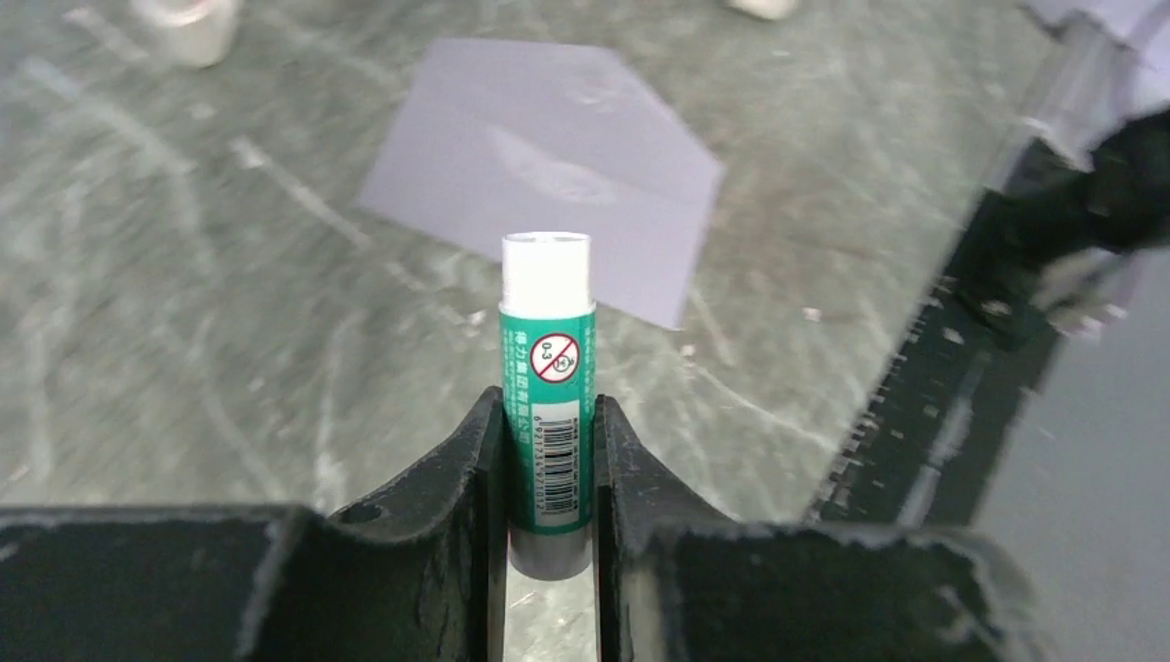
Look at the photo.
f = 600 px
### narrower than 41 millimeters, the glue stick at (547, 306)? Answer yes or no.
yes

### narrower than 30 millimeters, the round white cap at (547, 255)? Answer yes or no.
yes

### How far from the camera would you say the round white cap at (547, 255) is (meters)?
0.11 meters

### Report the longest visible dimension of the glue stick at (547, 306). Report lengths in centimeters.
7 centimeters

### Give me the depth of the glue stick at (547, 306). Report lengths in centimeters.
11 centimeters

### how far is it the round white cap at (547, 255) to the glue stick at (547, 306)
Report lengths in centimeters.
1 centimeter

